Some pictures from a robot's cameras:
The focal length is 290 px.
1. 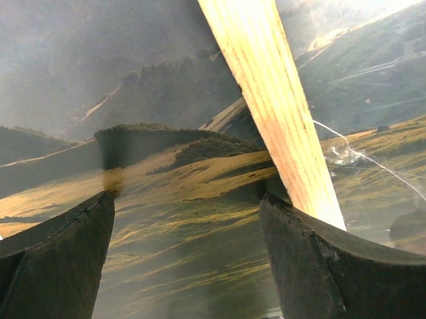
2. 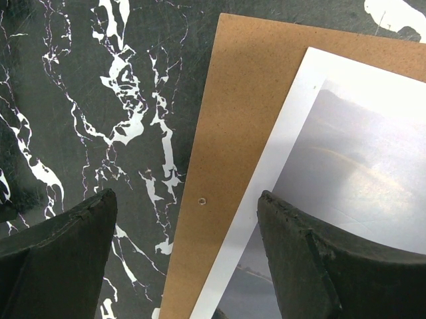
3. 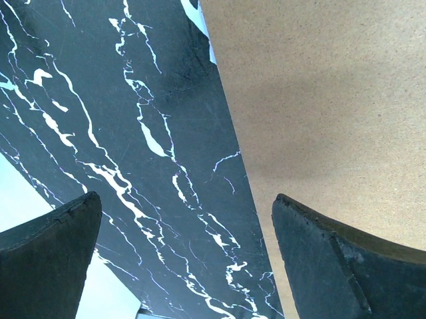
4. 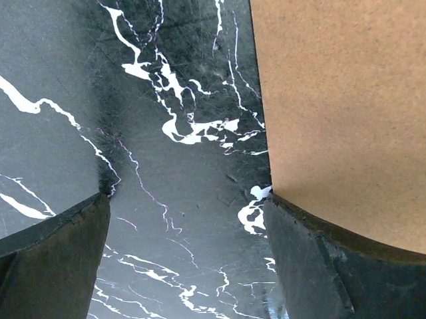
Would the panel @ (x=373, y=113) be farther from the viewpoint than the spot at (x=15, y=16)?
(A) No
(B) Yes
(B)
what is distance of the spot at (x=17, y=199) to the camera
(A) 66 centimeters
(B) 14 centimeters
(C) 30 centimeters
(B)
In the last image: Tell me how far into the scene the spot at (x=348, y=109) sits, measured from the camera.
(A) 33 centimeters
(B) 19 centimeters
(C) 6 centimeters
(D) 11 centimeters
(D)
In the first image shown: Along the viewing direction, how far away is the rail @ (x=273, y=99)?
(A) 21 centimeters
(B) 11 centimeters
(B)
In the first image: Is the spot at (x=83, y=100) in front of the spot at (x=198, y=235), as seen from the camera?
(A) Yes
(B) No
(A)
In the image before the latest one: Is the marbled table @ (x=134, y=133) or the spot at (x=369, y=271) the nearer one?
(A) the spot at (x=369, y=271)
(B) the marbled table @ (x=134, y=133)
(A)
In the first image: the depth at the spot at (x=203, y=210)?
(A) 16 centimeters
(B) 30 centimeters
(A)
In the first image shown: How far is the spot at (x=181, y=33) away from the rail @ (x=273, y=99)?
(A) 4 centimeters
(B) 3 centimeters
(A)
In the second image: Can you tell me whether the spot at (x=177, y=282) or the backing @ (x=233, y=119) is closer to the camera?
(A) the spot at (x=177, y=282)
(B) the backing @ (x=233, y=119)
(B)
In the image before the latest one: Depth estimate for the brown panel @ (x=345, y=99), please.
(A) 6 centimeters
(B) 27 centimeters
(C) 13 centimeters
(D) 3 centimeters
(C)
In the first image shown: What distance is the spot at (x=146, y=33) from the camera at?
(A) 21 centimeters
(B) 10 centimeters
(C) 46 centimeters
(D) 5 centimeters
(B)
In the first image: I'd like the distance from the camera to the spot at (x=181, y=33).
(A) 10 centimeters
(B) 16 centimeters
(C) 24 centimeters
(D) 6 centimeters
(A)
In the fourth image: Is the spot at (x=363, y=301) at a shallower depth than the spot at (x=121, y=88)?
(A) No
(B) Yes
(B)
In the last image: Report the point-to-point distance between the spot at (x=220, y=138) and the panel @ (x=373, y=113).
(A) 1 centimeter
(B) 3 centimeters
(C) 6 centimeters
(C)
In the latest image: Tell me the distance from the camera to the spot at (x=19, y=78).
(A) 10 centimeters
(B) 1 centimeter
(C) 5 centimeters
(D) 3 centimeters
(A)
